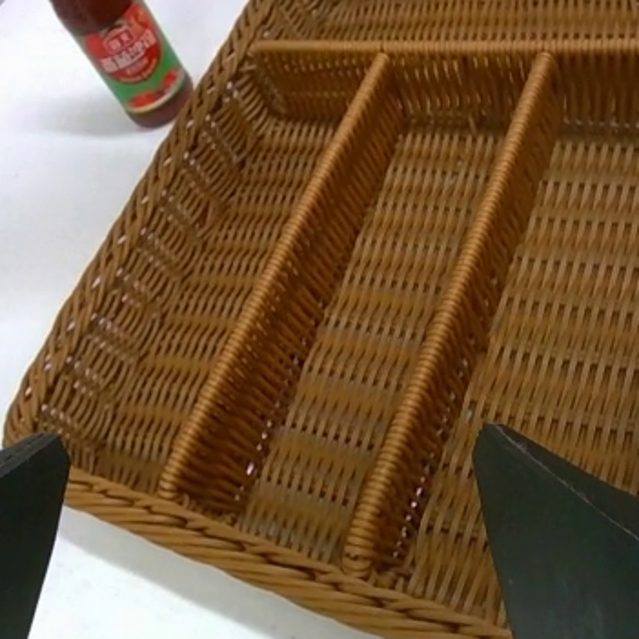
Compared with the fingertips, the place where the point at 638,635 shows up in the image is lower.
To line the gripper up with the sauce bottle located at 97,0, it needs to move 111 mm left.
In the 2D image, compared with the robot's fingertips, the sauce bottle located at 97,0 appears higher.
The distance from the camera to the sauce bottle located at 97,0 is 433 mm.
